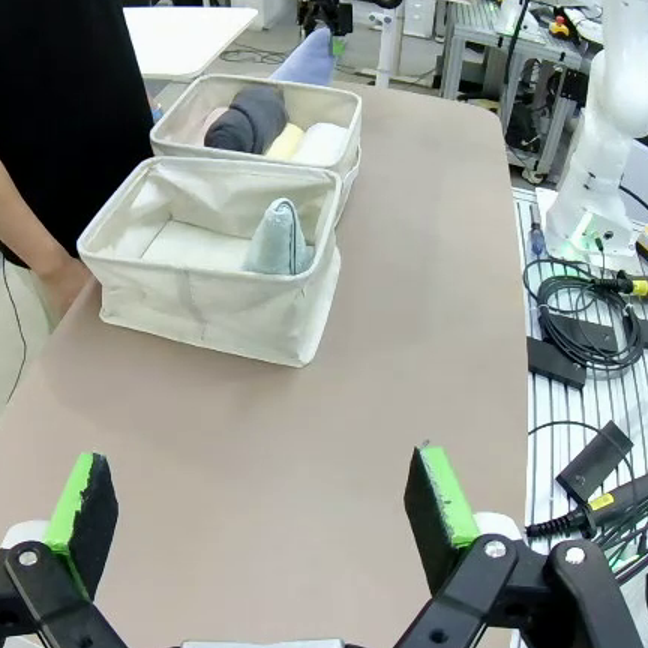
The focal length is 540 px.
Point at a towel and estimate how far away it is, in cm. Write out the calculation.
Pixel: (254, 122)
Edge pixels: (230, 107), (272, 141)
Span in the image = sqrt((272 - 230)**2 + (141 - 107)**2) = 54 px
True span ~ 8.0 cm
Distance from the camera = focal length * true span / span in the image = 540 * 8.0 / 54 = 80.0 cm
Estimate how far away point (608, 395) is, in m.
0.743
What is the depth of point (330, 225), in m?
0.590
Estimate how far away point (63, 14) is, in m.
0.625
